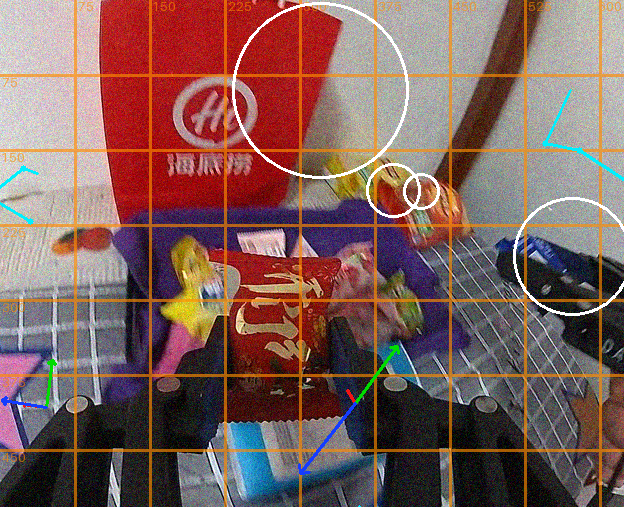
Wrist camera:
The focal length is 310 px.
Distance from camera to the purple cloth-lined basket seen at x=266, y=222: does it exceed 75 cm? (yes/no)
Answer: no
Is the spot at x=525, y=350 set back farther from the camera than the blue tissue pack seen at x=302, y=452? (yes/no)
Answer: yes
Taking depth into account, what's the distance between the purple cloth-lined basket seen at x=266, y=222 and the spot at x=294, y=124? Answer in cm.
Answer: 12.2
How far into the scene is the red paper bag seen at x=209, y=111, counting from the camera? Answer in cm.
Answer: 27.1
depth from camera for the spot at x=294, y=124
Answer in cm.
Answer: 32.7
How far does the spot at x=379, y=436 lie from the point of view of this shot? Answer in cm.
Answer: 6.7
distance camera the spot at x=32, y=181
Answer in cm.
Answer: 30.6
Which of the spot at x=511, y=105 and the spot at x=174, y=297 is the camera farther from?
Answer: spot at x=511, y=105
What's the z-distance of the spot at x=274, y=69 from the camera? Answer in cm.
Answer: 26.1
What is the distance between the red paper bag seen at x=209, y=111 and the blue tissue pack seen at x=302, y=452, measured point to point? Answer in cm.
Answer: 30.3
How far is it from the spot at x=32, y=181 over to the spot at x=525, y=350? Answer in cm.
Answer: 77.9
